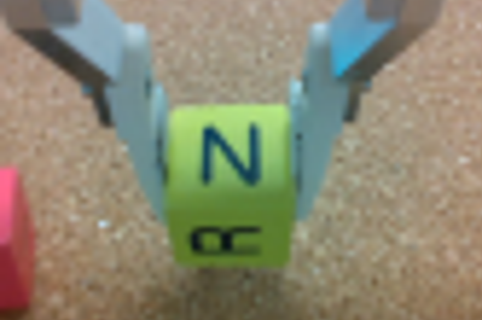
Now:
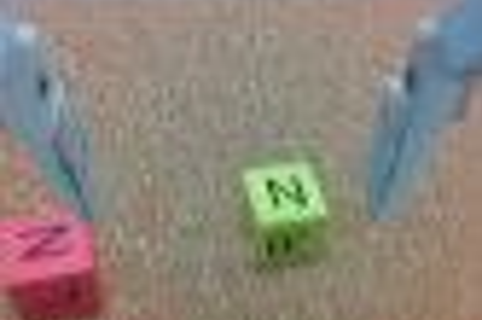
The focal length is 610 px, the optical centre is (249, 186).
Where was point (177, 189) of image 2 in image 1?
hidden
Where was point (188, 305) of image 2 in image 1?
[146, 312]
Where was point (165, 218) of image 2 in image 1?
[135, 197]
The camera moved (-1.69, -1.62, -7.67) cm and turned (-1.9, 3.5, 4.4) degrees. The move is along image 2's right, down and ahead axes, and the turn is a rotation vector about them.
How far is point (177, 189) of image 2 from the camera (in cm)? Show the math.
Match in image 1: hidden, so can't triangulate
Depth ≈ 33.6 cm
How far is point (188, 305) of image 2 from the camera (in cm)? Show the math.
Match in image 1: (146, 312)
Lens distortion: small
With the camera's turn undone = (146, 312) rotated by (1.9, -3.5, -4.4) degrees = (117, 301)
Shift in x = 117 - 188 = -71 px
Pixels from centre = 117 - 249 = -132 px
Depth = (focal length * move right - pixels from centre * move ahead) / shift = (610 * (-1.69) - (-132) * (-7.67)) / (-71) = (-1030.9 - 1012.44) / (-71) = -2043.34 / (-71) = 28.8 cm
